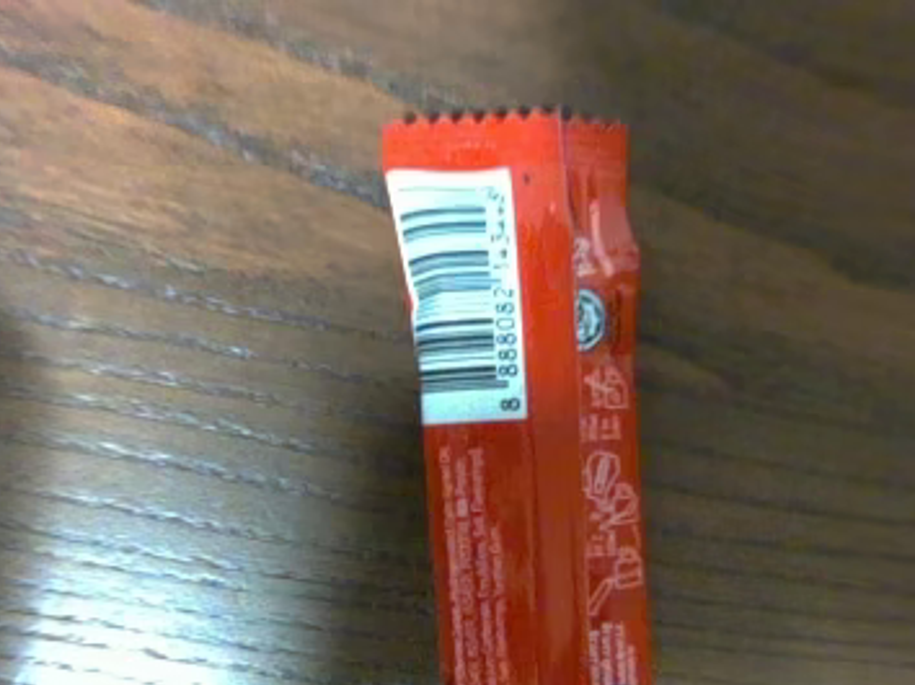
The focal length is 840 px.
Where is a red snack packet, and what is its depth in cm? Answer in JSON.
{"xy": [505, 179], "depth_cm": 10.6}
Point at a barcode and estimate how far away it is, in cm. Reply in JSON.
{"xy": [453, 205], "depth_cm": 10.6}
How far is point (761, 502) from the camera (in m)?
0.121
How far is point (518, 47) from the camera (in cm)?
11.5
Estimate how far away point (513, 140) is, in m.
0.106
